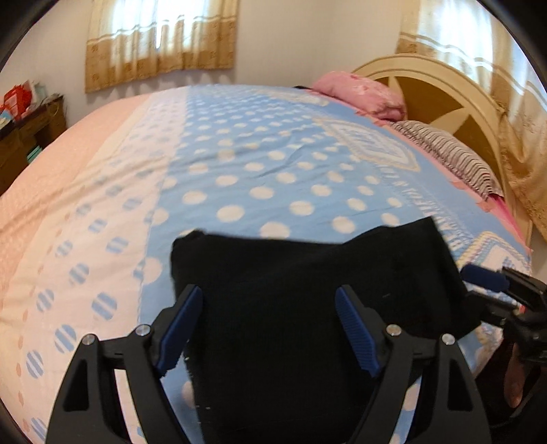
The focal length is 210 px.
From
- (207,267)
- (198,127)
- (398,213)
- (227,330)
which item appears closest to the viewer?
(227,330)

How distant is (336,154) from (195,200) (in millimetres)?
308

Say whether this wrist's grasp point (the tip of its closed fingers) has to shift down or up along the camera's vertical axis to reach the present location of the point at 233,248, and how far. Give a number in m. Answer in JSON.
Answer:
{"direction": "up", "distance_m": 0.024}

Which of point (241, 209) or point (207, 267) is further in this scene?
point (241, 209)

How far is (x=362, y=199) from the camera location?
0.299 m

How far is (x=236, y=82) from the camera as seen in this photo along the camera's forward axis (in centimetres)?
175.1

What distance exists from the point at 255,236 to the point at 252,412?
0.169 metres

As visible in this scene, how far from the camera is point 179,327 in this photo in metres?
0.078

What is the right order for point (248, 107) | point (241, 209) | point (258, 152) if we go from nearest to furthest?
point (241, 209), point (258, 152), point (248, 107)

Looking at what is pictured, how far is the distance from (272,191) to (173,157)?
7.52 inches

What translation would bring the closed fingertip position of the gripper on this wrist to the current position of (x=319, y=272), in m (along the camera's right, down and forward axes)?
(0.037, -0.008, 0.010)

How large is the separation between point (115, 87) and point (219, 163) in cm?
220.0

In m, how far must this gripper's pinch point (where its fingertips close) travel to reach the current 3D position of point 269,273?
0.012

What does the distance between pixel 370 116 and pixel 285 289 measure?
1.031 m

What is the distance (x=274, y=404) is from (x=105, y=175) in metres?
0.387

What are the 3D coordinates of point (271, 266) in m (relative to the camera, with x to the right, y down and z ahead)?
(0.003, 0.024, 0.146)

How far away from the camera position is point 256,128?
45.4 centimetres

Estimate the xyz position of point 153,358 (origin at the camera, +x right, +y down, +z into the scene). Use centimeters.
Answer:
(-4.0, 4.4, 5.6)

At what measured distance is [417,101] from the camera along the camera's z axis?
86.8 cm

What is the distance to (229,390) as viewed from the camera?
0.088 m

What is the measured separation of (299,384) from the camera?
9.2 cm

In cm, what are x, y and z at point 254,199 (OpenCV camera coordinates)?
(-1.5, -4.3, 26.5)

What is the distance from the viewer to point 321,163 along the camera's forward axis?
1.191 ft

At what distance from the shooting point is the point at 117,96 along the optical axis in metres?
1.367

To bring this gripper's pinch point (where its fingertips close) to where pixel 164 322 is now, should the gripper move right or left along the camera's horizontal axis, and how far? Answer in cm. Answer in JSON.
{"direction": "left", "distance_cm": 4.2}

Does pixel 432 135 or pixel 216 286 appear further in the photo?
pixel 432 135

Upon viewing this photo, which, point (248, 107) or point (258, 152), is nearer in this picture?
point (258, 152)
